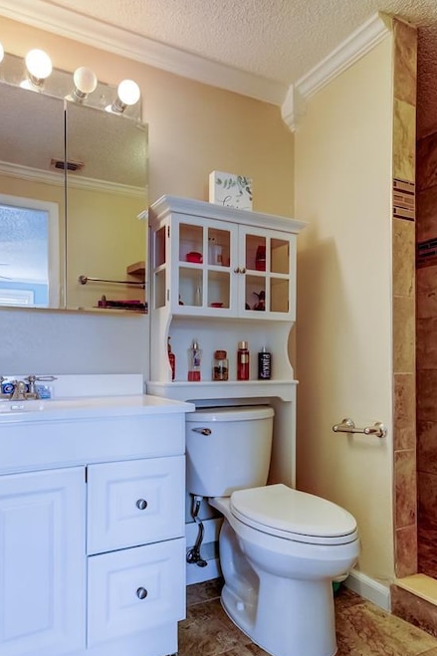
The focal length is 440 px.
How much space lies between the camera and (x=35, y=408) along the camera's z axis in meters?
1.36

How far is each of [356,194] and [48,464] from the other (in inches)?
62.2

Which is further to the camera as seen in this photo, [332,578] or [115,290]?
[115,290]

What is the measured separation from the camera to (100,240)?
1.73 metres

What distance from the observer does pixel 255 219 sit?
6.14ft

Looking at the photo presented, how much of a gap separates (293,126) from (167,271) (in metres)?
1.11

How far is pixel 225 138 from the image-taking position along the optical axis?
2109 mm

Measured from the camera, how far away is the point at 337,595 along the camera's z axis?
67.3 inches

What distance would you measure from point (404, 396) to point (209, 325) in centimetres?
84

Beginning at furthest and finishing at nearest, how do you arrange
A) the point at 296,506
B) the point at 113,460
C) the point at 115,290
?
the point at 115,290 > the point at 296,506 > the point at 113,460

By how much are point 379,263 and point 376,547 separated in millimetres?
1118

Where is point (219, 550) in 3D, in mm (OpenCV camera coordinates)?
(4, 979, 1838)

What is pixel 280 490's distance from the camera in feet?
5.35

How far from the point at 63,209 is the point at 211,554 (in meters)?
1.56

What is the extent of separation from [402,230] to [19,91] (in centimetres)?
152

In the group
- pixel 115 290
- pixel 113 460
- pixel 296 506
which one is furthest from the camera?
pixel 115 290

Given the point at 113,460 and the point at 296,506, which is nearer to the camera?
the point at 113,460

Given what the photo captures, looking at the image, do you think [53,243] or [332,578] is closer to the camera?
[332,578]

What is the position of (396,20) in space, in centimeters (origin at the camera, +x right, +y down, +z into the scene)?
(67, -116, 180)

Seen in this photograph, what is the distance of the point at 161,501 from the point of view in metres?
1.30

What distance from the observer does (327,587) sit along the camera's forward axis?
1.35m

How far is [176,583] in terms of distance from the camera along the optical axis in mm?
1303

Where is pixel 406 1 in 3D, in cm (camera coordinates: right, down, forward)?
(67, -116, 171)
